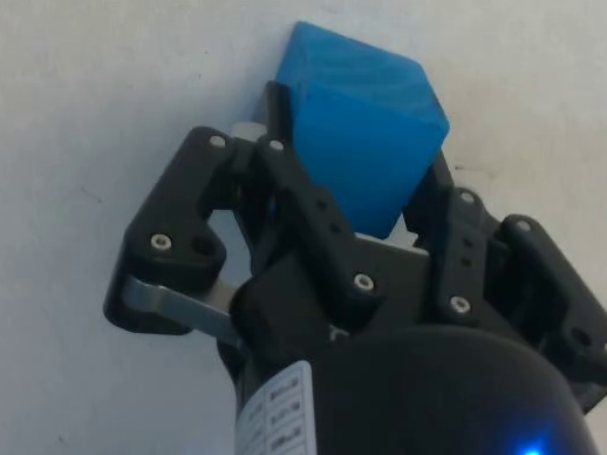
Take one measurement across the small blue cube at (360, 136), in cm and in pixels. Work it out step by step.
Real span ≈ 5.1 cm
Endpoints: (279, 107), (430, 162)
Span in the image = √((430 − 279)² + (162 − 107)²) = 161 px
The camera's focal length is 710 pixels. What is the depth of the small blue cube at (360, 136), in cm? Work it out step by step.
Depth = focal length × real span ÷ span in the image = 710 × 5.1 ÷ 161 = 22.5 cm
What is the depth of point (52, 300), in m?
0.329
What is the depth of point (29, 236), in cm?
30.6
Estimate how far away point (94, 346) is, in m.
0.348
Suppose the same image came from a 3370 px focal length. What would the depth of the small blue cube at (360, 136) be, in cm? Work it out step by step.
Depth = focal length × real span ÷ span in the image = 3370 × 5.1 ÷ 161 = 106.8 cm
